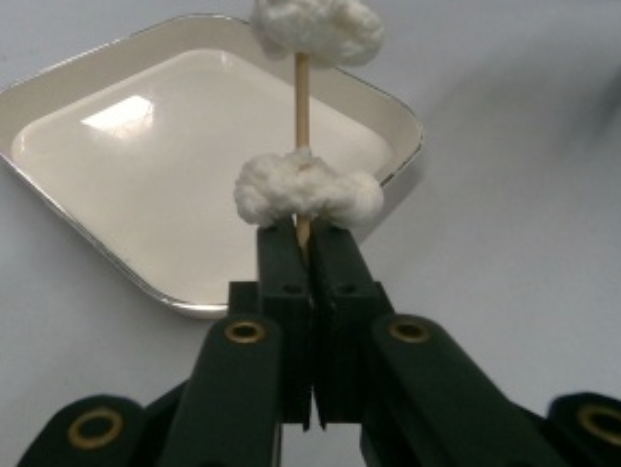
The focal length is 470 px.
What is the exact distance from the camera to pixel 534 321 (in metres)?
0.18

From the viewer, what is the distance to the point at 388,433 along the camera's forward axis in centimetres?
7.0

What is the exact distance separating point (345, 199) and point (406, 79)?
8.10 inches

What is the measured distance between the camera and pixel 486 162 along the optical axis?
24.2 centimetres

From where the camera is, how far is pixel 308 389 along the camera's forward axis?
0.08 metres

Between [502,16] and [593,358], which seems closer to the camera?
[593,358]

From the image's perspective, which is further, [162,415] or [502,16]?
[502,16]

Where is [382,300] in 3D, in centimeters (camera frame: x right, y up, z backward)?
(1.2, -1.1, -8.1)

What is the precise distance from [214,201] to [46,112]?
3.72 inches

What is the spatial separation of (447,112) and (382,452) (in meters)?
0.23

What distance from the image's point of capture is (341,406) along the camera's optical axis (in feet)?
0.26

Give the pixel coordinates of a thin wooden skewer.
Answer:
(301, 88)

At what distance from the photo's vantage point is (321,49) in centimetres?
10.9

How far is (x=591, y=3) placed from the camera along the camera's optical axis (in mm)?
398

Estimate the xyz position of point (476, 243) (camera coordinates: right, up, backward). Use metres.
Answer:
(0.067, -0.004, -0.205)

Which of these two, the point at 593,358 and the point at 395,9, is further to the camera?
the point at 395,9

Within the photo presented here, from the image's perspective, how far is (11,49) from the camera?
239 millimetres

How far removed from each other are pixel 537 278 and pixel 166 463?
0.18 meters
